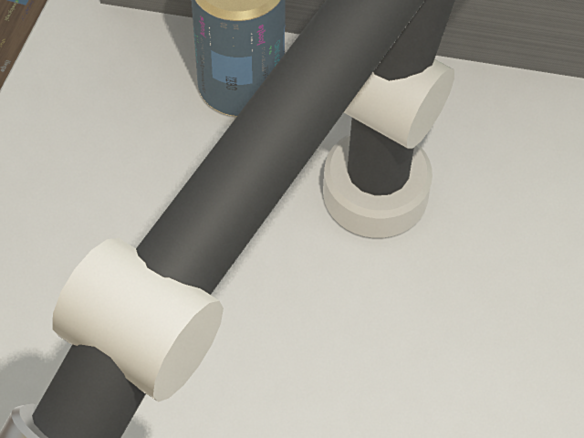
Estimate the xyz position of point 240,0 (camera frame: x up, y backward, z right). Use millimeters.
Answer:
(149, -941, -35)

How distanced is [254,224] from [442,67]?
21.9 cm

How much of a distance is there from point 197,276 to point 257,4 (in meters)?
0.31

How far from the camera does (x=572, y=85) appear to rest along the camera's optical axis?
3.476 feet

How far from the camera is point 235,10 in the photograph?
3.071ft

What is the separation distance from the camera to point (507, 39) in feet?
3.41

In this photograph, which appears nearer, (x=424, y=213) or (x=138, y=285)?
(x=138, y=285)

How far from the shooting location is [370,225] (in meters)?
0.97

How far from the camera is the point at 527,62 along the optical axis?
105.9 cm

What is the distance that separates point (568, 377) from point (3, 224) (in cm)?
41.2

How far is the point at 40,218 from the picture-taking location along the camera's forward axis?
99.1 cm

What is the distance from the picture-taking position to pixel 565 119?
1042 mm

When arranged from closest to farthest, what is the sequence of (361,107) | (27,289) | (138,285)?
(138,285) < (361,107) < (27,289)

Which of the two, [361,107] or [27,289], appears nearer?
[361,107]

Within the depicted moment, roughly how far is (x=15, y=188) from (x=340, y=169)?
0.783 feet

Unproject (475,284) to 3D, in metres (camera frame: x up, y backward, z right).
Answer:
(-0.046, -0.969, 0.129)

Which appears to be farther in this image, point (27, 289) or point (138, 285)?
point (27, 289)

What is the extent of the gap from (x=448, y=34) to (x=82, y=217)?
309 mm

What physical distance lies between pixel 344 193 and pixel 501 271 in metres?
0.12

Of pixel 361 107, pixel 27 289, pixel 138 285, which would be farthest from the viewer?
pixel 27 289

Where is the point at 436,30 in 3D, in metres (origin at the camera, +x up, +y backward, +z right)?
(0.115, -0.840, 0.088)

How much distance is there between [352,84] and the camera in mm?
742

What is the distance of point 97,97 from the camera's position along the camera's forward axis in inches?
41.23
